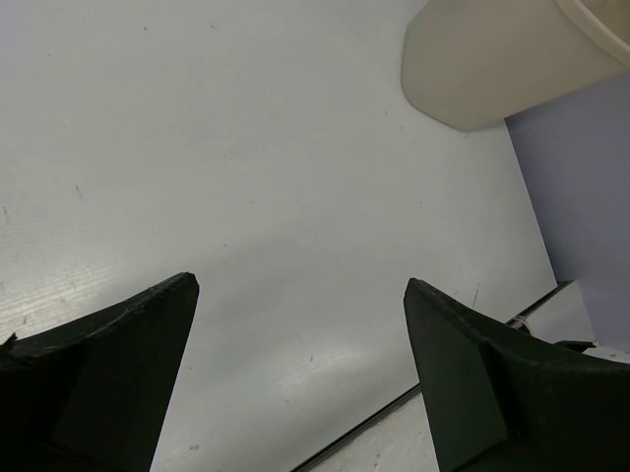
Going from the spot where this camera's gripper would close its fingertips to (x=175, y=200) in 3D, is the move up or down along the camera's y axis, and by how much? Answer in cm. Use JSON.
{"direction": "up", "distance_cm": 6.1}

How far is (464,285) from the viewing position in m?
0.63

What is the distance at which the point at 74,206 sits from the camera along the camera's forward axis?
0.39m

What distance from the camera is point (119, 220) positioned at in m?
0.40

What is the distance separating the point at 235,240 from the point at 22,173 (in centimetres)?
21.9

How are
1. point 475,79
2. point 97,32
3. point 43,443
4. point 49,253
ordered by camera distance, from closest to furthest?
point 43,443, point 49,253, point 97,32, point 475,79

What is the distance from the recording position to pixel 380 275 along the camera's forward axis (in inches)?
21.80

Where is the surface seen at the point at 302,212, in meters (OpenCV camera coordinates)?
(-0.016, -0.035, 0.507)

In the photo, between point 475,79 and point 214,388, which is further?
point 475,79

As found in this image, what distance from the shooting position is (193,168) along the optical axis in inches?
17.59

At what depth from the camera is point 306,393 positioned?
47.8 centimetres

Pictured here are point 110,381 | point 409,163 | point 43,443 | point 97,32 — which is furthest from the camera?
point 409,163

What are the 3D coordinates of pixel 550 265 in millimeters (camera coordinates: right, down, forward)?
(465, 52, 757)

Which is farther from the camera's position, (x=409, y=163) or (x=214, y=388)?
(x=409, y=163)

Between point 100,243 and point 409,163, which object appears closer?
point 100,243

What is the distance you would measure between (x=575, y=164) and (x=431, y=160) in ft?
0.98

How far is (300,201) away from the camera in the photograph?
0.51 m

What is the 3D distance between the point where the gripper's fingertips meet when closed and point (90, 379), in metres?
0.08

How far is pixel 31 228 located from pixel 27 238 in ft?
0.03

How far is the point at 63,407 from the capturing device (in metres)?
0.07

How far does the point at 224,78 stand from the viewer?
47.9 cm

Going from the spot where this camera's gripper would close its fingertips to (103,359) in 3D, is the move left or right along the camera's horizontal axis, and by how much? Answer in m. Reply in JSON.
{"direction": "left", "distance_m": 0.041}

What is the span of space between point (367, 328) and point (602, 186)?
513mm

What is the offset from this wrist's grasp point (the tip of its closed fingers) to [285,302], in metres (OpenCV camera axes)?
(-0.030, 0.061, 0.331)

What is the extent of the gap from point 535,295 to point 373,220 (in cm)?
38.8

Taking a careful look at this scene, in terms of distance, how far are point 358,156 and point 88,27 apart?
359 mm

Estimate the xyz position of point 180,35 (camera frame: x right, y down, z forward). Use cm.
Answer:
(-16.1, -24.5, 45.9)
